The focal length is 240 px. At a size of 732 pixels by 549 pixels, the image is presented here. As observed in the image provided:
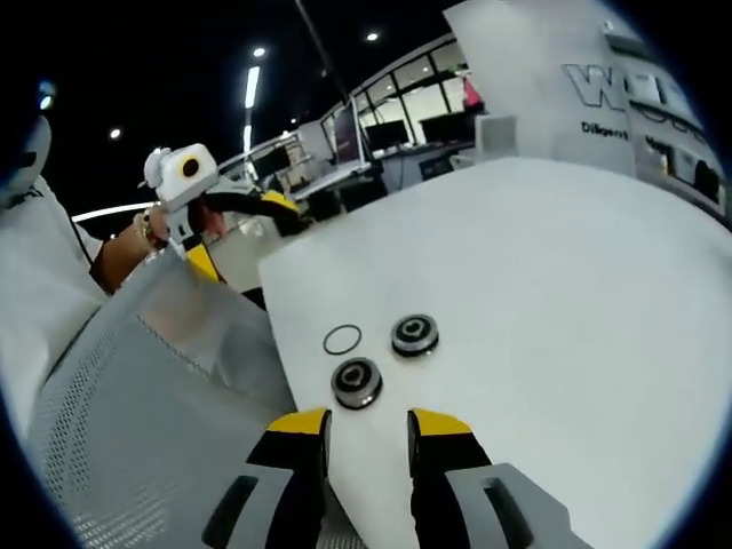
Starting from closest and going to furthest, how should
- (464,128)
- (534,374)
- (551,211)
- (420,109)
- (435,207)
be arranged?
(534,374), (551,211), (435,207), (464,128), (420,109)

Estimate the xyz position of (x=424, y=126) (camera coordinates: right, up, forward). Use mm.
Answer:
(775, 2291, 2745)

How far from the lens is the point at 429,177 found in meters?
1.965

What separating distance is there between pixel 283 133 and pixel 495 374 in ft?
18.797

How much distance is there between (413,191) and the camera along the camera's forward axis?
0.689 m

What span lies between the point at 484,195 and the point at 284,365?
0.543 m

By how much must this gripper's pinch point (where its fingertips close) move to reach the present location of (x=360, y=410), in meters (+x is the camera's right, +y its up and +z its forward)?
(-0.011, -0.035, 0.053)

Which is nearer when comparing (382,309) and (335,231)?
(382,309)

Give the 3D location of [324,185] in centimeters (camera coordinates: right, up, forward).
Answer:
(-14.0, 32.6, 69.4)

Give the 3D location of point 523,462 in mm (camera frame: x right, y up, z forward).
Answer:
(98, -109, 101)

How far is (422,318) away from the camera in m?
0.216

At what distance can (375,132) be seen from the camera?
2254 millimetres

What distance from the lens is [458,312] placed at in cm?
23.3

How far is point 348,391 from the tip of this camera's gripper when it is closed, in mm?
56

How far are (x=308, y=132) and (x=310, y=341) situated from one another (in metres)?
5.421

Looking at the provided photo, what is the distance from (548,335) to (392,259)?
0.249 metres

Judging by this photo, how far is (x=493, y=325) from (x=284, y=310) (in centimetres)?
28.1

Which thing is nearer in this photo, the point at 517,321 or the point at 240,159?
the point at 517,321

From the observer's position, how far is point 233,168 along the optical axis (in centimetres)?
421.5

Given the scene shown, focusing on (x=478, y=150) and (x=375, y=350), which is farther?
(x=478, y=150)

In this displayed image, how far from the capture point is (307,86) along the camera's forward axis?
2876 mm

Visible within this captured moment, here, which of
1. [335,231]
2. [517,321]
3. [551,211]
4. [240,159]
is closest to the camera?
[517,321]

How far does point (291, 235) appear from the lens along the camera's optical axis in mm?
3666

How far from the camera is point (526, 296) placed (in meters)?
0.214

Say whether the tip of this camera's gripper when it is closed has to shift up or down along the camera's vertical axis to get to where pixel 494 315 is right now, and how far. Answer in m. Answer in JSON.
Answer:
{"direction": "up", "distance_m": 0.038}

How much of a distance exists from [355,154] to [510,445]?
838mm

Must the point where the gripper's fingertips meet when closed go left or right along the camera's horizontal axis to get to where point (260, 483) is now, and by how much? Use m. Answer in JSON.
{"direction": "left", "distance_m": 0.035}
